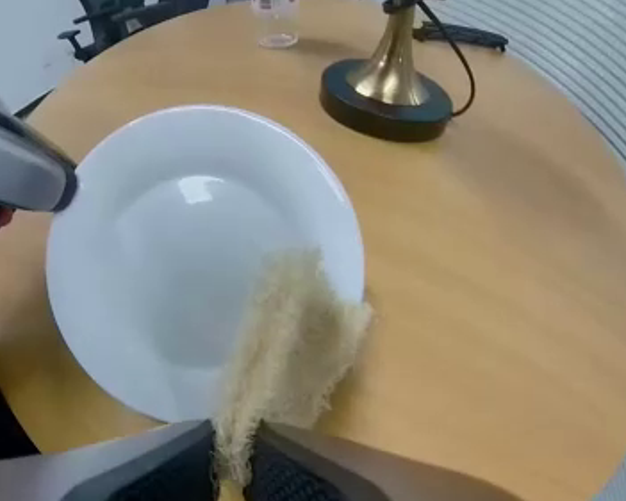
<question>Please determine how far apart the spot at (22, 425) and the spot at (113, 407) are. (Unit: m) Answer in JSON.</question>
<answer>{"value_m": 0.081}</answer>
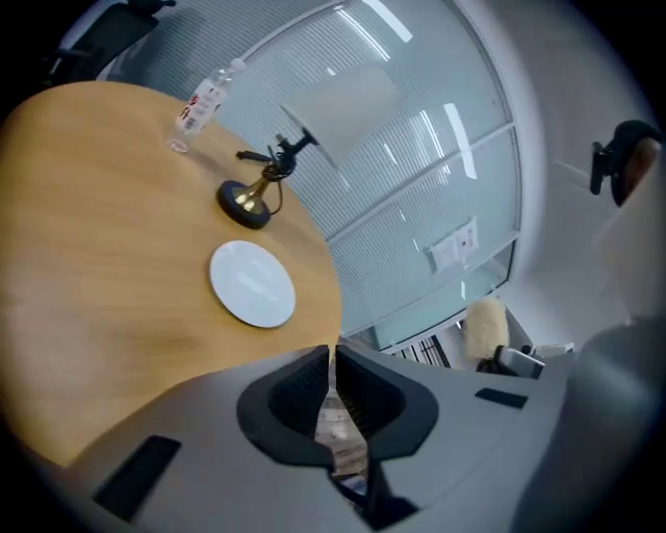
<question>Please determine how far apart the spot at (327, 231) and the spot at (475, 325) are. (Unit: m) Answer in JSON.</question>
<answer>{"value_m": 0.935}</answer>
